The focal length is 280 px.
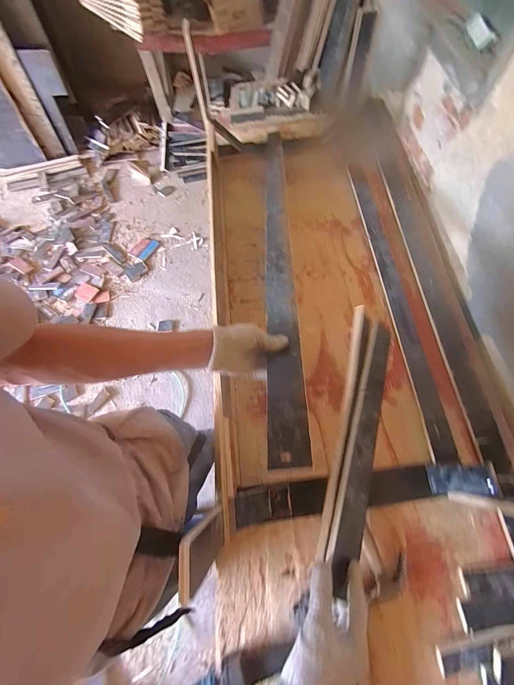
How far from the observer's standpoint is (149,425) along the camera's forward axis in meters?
0.468

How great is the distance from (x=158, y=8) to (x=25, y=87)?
100.8cm

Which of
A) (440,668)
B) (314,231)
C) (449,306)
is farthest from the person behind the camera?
(314,231)

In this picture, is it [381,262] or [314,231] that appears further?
[314,231]

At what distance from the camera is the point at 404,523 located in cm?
66.6

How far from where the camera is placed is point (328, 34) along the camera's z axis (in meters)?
1.571

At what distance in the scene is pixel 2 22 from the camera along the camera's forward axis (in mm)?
1623

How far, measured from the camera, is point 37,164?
2.117 metres

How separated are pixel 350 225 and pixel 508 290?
53.1cm

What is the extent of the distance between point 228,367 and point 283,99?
1.431 meters

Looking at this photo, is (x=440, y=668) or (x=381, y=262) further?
(x=381, y=262)

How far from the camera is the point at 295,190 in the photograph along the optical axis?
1133 mm

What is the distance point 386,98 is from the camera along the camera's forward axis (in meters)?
1.238

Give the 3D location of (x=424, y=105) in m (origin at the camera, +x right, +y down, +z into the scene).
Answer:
(0.638, -0.894, 0.997)

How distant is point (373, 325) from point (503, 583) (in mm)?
638

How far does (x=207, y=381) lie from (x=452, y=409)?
113.4 cm

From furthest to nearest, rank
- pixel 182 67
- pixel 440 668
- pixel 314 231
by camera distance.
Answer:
pixel 182 67, pixel 314 231, pixel 440 668

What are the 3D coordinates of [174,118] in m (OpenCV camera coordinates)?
(-0.591, -1.654, 2.106)

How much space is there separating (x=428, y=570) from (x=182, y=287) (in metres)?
1.658

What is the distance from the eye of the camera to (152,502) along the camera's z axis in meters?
0.412

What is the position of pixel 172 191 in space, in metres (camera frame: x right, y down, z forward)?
(-0.593, -1.098, 2.089)

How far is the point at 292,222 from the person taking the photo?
108.9 centimetres

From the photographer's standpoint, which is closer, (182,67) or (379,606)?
(379,606)
